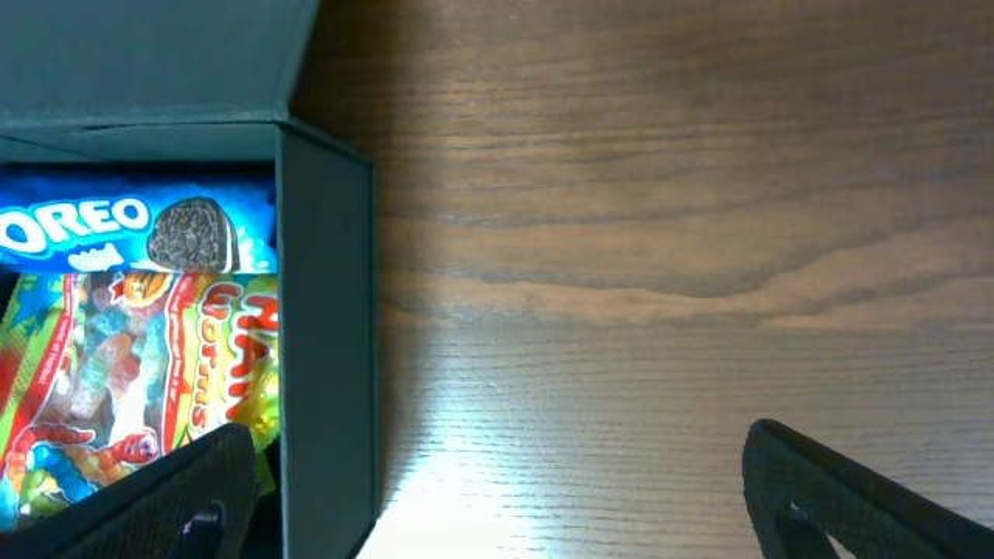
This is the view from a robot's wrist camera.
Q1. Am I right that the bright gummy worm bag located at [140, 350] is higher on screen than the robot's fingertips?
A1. yes

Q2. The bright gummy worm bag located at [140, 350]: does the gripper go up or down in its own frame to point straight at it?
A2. down

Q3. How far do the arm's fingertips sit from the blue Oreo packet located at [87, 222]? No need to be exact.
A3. about 9 in

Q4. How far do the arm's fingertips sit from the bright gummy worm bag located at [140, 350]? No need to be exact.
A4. about 8 in

